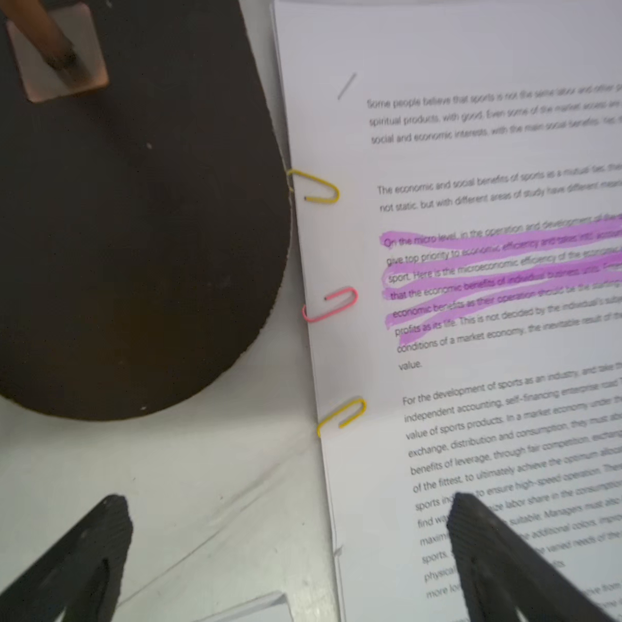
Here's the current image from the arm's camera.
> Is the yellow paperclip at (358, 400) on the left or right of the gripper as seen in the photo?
Right
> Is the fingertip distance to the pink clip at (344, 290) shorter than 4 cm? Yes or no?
No
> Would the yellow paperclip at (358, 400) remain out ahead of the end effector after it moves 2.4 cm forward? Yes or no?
Yes
